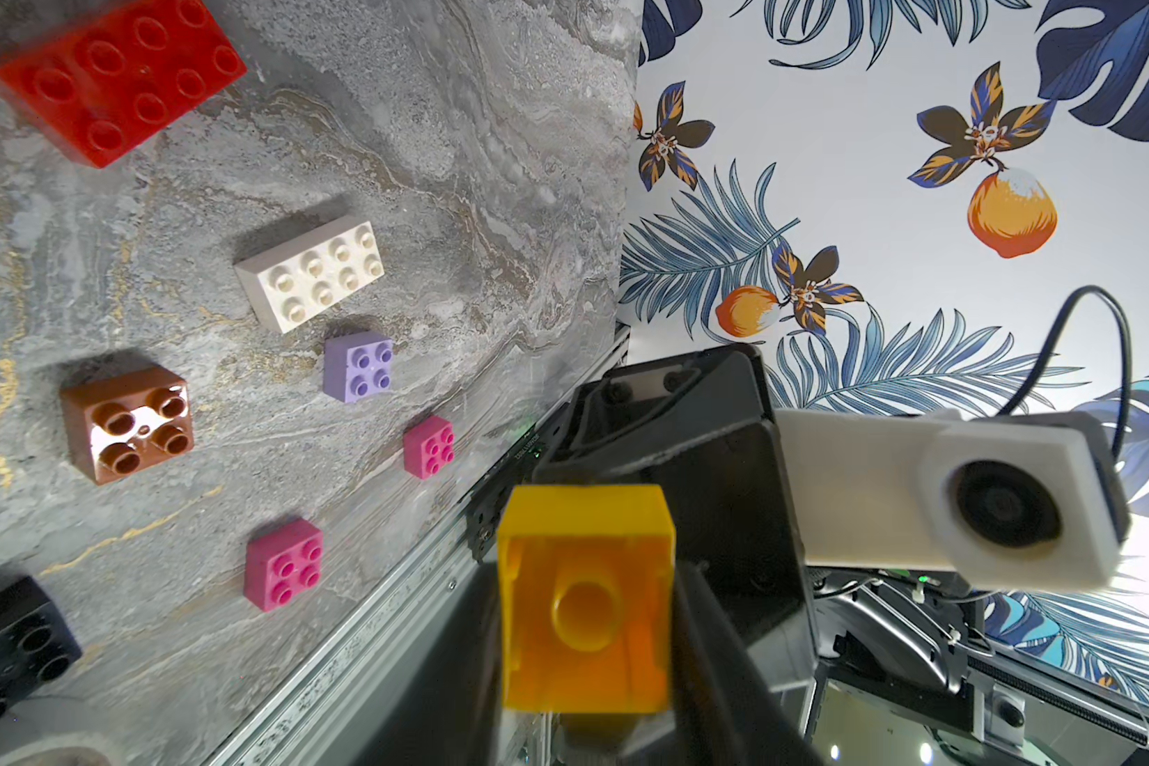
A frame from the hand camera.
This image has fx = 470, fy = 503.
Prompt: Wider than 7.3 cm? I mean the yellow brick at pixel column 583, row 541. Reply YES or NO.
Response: NO

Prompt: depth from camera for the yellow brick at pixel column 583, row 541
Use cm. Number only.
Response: 8.7

